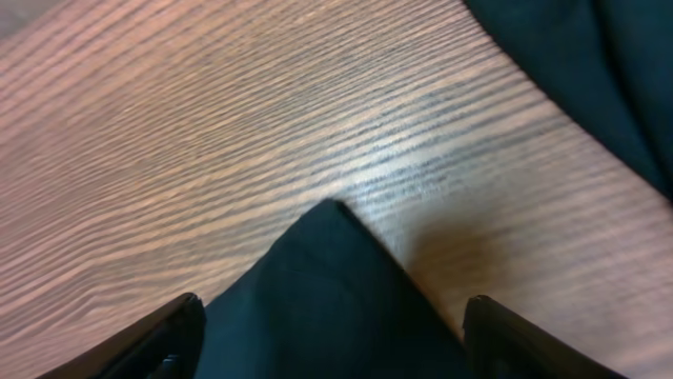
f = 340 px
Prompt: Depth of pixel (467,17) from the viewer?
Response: About 13.9 centimetres.

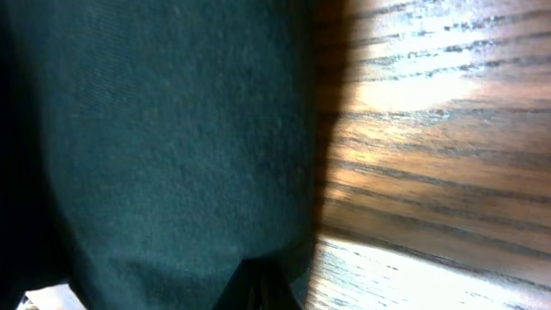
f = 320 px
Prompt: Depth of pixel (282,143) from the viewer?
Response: About 8.7 centimetres.

